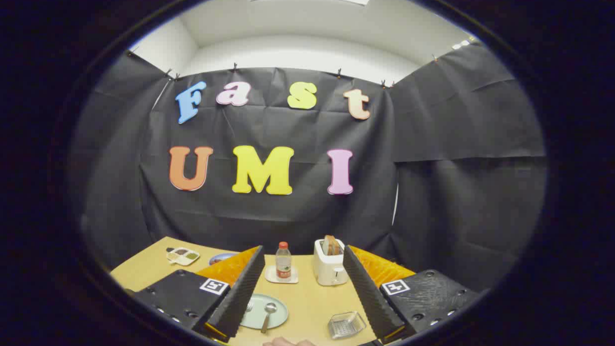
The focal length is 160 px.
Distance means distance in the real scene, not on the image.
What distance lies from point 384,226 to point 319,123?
879mm

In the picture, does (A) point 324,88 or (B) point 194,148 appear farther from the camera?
(A) point 324,88

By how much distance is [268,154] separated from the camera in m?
0.89

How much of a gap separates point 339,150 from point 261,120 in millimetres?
521

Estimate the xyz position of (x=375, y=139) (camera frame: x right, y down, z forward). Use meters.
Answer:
(0.451, -0.260, 0.983)

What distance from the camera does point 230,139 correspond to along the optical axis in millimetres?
853

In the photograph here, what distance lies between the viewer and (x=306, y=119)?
935 millimetres

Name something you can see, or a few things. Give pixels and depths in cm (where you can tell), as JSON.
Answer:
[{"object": "pale green plate", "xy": [278, 315]}, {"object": "divided dish", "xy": [183, 256]}, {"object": "small white coaster", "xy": [273, 278], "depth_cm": 52.1}, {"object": "counter", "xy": [307, 298]}, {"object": "blue dish", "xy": [222, 257]}]

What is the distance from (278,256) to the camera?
49.6 centimetres

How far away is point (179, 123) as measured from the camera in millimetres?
776

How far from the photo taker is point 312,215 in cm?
90.9

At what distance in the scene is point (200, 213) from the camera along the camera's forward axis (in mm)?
793

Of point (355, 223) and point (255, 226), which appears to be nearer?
point (255, 226)

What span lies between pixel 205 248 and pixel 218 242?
0.12 metres

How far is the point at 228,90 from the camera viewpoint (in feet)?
2.77

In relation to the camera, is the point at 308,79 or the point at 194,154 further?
the point at 308,79

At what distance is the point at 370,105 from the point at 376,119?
13.2 centimetres

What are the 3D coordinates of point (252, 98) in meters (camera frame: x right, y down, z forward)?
(-0.353, -0.550, 0.880)
